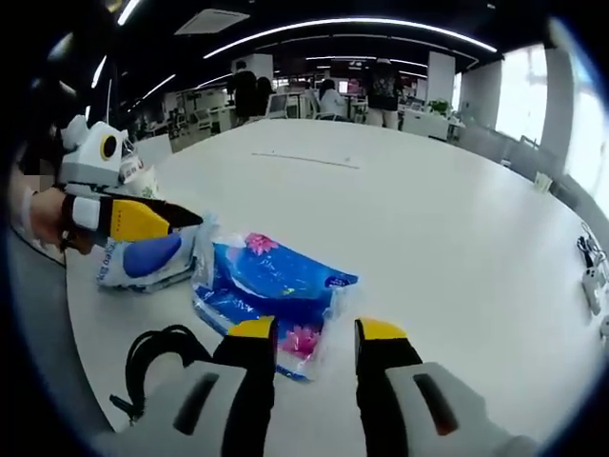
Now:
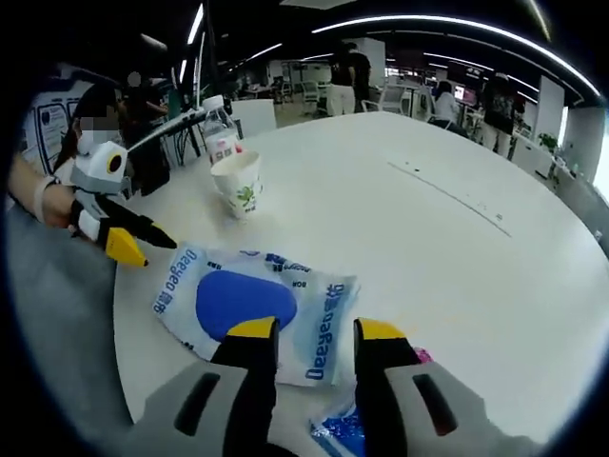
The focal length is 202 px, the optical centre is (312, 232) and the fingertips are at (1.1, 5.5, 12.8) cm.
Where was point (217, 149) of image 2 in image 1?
[126, 168]
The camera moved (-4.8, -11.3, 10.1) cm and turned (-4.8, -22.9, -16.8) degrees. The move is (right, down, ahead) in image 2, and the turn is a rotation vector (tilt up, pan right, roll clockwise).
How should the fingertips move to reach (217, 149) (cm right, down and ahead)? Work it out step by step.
In image 1: (126, 168)
Lens distortion: too large to triangulate
Depth by eye ~ 25.4 cm
Right of the camera ~ -14.0 cm
Down from the camera ~ -12.2 cm
Offset = (right, down, depth) - fingertips = (-14.0, -12.2, 25.4) - (1.1, 5.5, 12.8) = (-15.1, -17.7, 12.6) cm
Would the fingertips close on that exact spot? no
